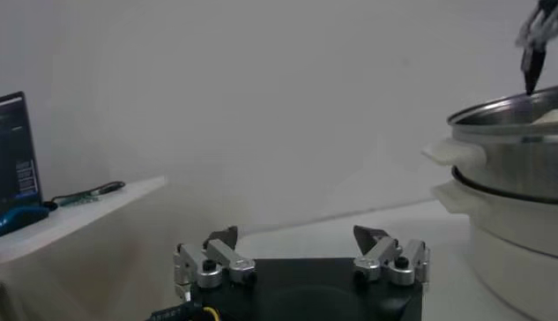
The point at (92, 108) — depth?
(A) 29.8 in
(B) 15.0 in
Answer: A
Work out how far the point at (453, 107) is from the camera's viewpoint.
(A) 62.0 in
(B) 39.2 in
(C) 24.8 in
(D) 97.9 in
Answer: C
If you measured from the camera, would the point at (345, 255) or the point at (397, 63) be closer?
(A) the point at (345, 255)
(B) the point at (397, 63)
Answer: A
